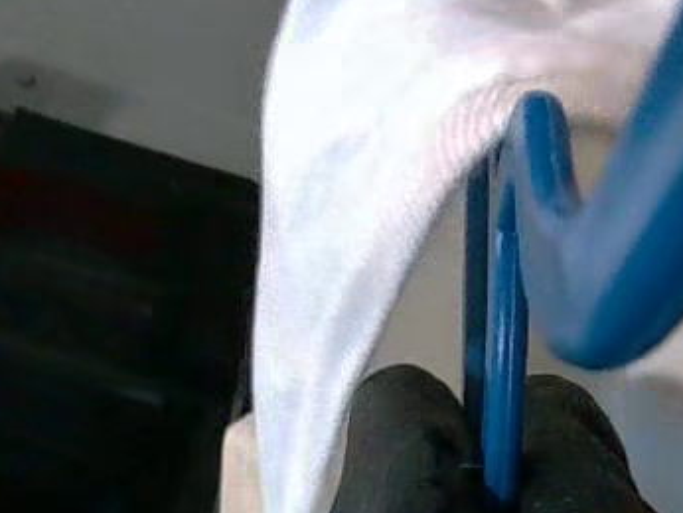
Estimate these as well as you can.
Prompt: Please report the distance between the lens and point [504, 332].
A) 37 mm
B) 19 mm
C) 71 mm
D) 135 mm
Response: C)

Prompt: Along the viewing direction, how far away is point [535, 490]?
A) 69 mm
B) 299 mm
C) 143 mm
D) 33 mm
Response: A)

Prompt: What's the distance from my viewpoint to point [593, 225]?
A) 60 mm
B) 27 mm
Response: A)

Prompt: How far back from the lens is point [500, 429]?
A) 43 mm
B) 70 mm
Response: B)

Prompt: I need to know: is point [512, 253] over 100 mm from the camera?
A) No
B) Yes
Response: A)

Prompt: What depth would a depth sensor at the camera report for point [455, 468]?
A) 295 mm
B) 611 mm
C) 142 mm
D) 69 mm
Response: D)

Prompt: Find the distance between point [512, 500] and the camera.
A) 70 mm
B) 142 mm
Response: A)

